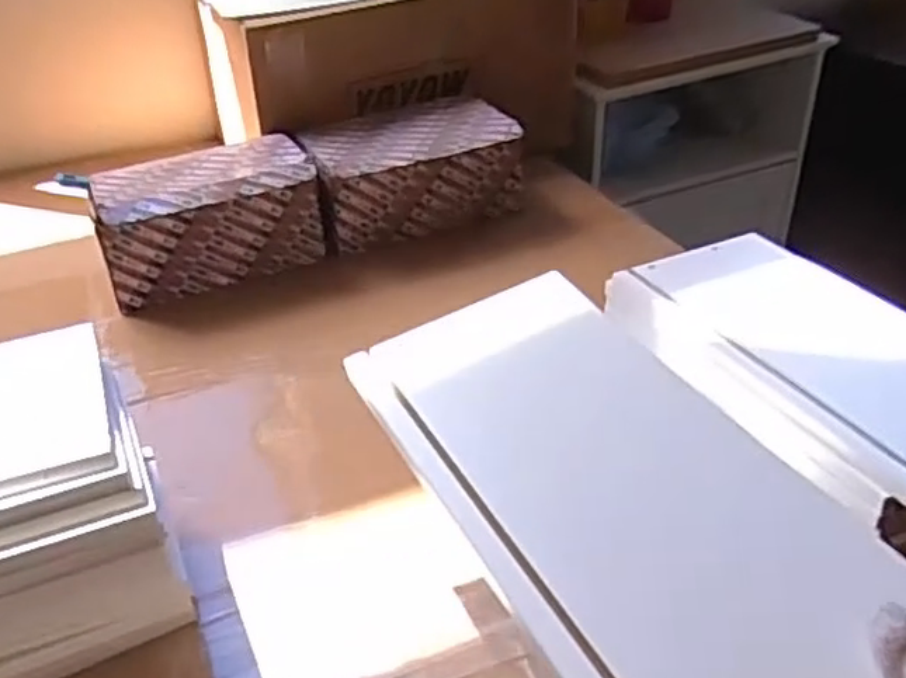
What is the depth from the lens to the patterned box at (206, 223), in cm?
99.6
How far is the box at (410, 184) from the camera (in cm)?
105.6
